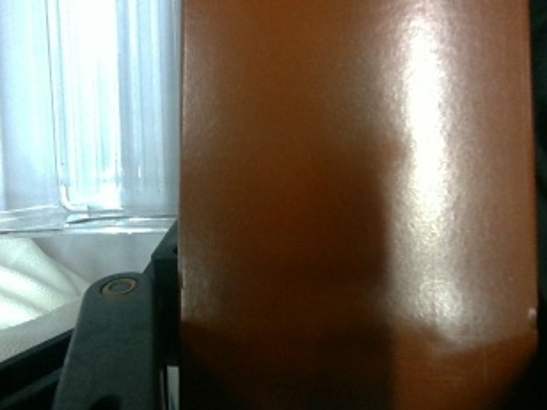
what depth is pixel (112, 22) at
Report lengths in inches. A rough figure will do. 8 inches.
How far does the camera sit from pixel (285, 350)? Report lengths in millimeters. 66 millimeters.
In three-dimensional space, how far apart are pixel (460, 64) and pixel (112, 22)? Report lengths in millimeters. 186 millimeters.
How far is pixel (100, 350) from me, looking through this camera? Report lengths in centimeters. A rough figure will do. 6 centimeters.
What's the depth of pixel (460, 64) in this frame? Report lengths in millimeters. 61 millimeters.
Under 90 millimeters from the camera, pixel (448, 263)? Yes.
